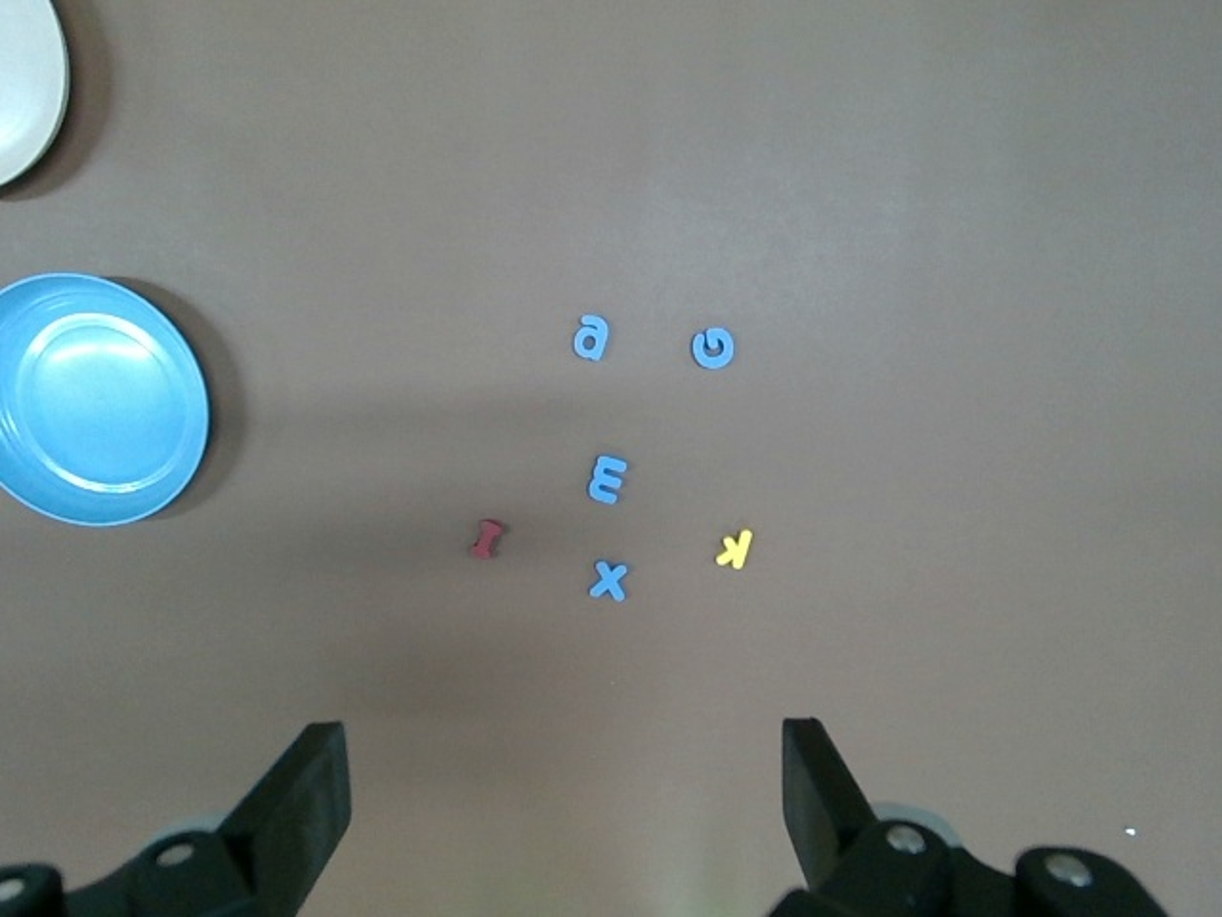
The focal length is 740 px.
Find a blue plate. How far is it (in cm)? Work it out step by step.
Position in the image: (104, 396)
Opposite edges: (104, 279), (104, 524)
Apparent size = 524 − 279 = 245 px
True size ≈ 19.4 cm
Distance = focal length × true size / apparent size = 740 × 19.4 / 245 = 58.6 cm
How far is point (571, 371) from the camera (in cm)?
58.5
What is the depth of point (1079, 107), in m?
0.535
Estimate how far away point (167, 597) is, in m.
0.633
